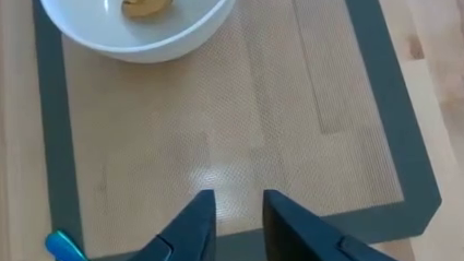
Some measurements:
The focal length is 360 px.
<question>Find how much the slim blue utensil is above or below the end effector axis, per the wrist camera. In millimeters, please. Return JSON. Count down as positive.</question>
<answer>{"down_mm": 115}</answer>
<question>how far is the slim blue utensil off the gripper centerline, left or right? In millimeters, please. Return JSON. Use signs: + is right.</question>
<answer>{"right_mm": -133}</answer>
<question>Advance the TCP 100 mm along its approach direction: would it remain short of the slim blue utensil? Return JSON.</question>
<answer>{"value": true}</answer>
